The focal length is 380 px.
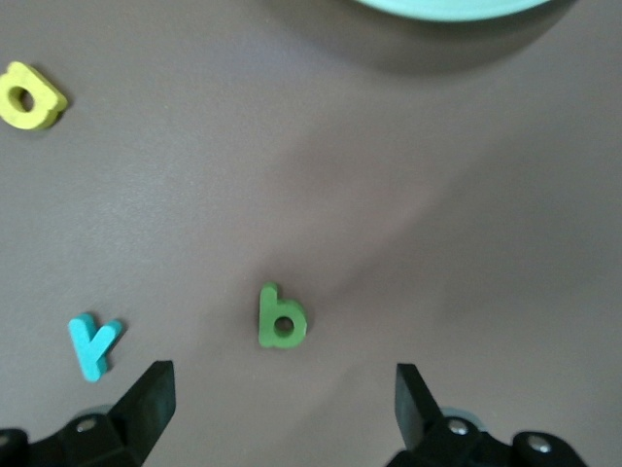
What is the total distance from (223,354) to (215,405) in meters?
0.03

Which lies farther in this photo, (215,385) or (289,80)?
(215,385)

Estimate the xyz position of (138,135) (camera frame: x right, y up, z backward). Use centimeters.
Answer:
(-8.3, 4.7, -17.8)

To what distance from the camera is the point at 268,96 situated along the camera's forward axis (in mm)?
175

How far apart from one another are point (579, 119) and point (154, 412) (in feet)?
0.73

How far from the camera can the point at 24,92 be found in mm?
173

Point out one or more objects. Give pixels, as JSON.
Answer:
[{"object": "green plate", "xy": [446, 8]}]

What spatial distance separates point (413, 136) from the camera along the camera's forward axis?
0.18m

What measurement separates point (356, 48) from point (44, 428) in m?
0.26

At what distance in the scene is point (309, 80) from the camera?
6.85 inches

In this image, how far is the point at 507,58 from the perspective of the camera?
0.17m

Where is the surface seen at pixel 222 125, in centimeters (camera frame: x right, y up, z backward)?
(-4.3, 5.2, -17.8)

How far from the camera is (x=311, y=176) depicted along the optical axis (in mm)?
183

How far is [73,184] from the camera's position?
0.597ft

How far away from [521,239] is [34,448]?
21.1 cm

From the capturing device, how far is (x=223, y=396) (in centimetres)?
20.5

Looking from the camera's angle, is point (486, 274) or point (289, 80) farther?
point (486, 274)

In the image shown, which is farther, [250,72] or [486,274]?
[486,274]
